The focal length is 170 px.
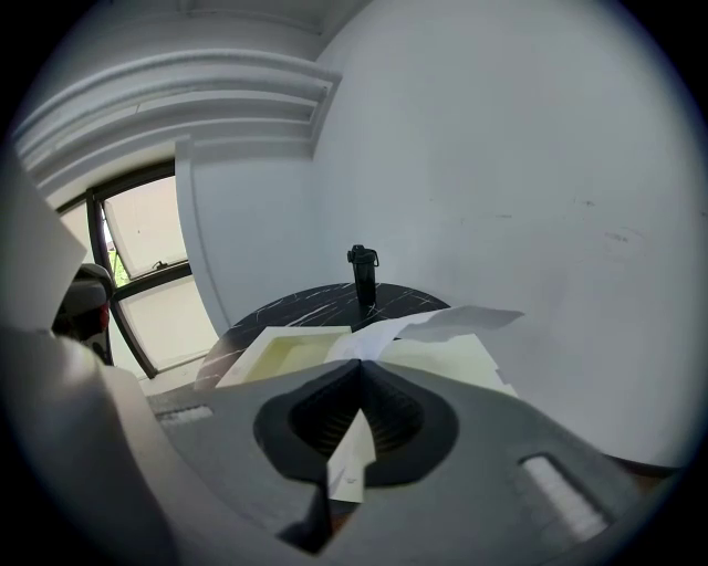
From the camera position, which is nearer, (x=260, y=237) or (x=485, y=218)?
(x=485, y=218)

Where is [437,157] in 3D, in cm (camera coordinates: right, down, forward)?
(31.4, -48.4, 53.0)

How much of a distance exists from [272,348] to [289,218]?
1.197m

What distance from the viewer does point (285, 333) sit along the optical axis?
396 millimetres

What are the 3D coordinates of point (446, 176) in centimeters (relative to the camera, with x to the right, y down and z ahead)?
(34.1, -40.2, 53.5)

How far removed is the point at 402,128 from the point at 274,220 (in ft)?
3.539

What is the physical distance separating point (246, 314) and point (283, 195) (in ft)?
3.342

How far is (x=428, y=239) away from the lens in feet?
2.251

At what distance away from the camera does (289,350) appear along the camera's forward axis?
0.395 meters

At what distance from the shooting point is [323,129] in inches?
39.81

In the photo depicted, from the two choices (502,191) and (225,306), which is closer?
(502,191)

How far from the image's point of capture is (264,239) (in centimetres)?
119.5

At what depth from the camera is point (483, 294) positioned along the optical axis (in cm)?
55.4

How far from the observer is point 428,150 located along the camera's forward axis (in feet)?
1.787

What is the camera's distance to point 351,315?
21.88 inches

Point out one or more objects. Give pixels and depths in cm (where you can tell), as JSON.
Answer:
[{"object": "bottle", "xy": [362, 276], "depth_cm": 58.6}, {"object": "table", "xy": [298, 305], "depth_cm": 67.6}, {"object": "paper", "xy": [347, 453]}, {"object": "folder", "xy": [289, 352], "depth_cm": 39.2}]

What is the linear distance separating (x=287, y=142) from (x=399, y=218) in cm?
120.3

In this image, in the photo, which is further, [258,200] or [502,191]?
[258,200]
